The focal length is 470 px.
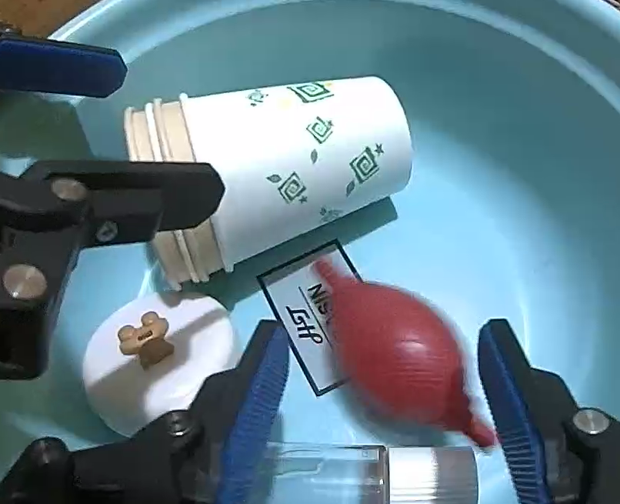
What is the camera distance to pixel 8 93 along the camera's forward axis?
5.70 inches

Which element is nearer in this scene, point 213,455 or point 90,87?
point 213,455

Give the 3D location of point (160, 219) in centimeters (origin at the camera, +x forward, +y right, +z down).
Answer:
(10.4, -3.4, -0.7)

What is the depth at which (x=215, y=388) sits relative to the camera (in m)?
0.090

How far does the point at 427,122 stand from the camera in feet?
0.660

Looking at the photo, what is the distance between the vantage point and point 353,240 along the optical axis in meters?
0.200

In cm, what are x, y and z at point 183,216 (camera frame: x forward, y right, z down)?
(12.0, -3.3, -0.9)

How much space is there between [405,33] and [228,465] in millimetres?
177

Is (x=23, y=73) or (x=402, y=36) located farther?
(x=402, y=36)

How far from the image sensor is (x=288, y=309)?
0.617 ft

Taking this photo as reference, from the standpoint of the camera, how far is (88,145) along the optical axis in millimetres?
177

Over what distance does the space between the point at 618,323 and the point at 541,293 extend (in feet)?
0.124

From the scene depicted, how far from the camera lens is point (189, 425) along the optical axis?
78mm

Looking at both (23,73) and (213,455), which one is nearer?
(213,455)

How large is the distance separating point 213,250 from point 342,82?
0.265ft

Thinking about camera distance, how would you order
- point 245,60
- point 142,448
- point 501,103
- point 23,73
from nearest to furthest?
point 142,448 < point 23,73 < point 501,103 < point 245,60

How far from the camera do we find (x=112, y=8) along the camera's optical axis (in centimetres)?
16.4

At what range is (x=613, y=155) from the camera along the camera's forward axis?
0.136 meters

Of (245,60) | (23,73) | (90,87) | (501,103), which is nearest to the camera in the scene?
(23,73)

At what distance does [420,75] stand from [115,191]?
144 mm

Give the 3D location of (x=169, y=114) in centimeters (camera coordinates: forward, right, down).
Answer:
(15.4, -5.0, -4.6)

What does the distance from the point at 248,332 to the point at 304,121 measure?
0.084 meters

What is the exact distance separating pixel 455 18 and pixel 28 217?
0.169 metres
